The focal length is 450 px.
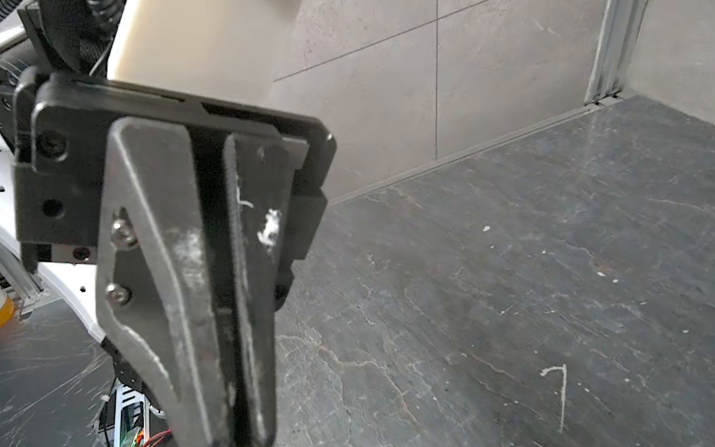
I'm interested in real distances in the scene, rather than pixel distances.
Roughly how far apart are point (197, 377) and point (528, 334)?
48.2 cm

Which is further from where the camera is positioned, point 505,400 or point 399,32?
point 399,32

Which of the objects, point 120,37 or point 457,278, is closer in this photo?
point 120,37

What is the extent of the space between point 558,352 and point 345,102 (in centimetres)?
43.8

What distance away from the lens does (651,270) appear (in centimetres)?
57.2

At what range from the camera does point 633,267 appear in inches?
22.76

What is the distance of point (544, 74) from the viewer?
861 millimetres

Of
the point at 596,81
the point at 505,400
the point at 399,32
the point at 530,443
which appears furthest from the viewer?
the point at 596,81

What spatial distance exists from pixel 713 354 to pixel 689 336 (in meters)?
0.021

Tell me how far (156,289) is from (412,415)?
390 mm

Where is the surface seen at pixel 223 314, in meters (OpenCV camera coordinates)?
(-0.032, 0.020, 0.101)

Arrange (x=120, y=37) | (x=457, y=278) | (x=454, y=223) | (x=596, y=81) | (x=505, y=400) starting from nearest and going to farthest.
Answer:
(x=120, y=37), (x=505, y=400), (x=457, y=278), (x=454, y=223), (x=596, y=81)

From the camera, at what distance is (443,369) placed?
0.495 m

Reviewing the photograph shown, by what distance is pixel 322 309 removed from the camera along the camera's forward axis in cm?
57.0

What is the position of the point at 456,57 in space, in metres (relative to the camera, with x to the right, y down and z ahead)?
(0.137, -0.236, 0.780)

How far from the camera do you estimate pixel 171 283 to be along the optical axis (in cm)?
9.7

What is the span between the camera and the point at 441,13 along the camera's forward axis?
73.3cm

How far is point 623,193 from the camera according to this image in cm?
67.1

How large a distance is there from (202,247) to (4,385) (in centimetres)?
63.5

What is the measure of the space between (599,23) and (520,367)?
1.929 feet

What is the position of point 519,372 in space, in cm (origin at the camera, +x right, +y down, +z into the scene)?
(15.0, 13.9, 48.7)

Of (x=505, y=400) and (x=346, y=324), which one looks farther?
(x=346, y=324)

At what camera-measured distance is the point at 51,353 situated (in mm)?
544
